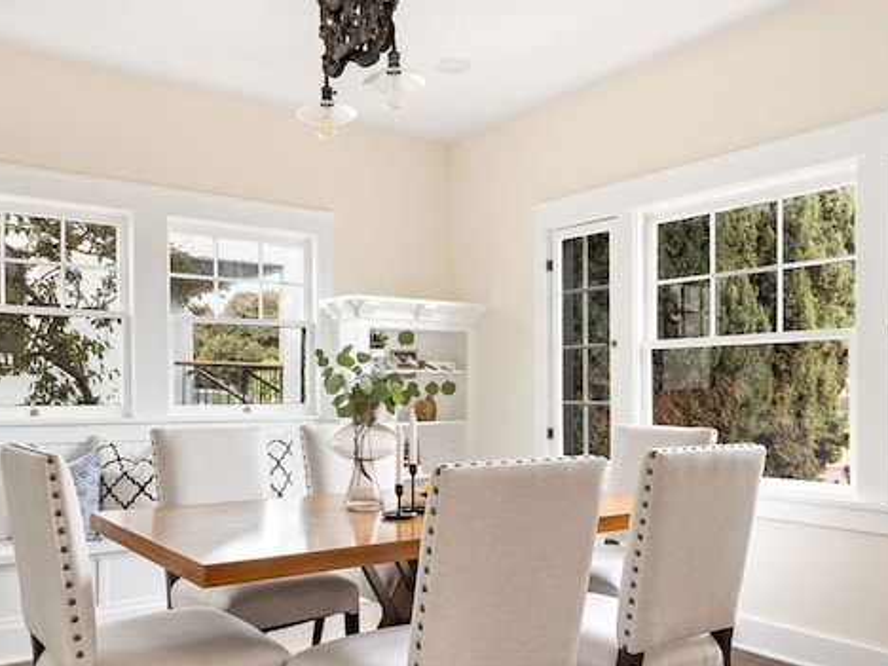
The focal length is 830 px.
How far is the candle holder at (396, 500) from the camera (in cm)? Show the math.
Edges: (399, 483), (399, 520)
True size ~ 11.4 cm
Size in the image = 520 - 483 = 37 px
Depth = focal length * true size / size in the image = 830 * 11.4 / 37 = 255.7 cm
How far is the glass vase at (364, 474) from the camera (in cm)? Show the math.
Edges: (362, 423), (362, 511)
True size ~ 28.8 cm
Size in the image = 511 - 423 = 88 px
Depth = focal length * true size / size in the image = 830 * 28.8 / 88 = 271.6 cm
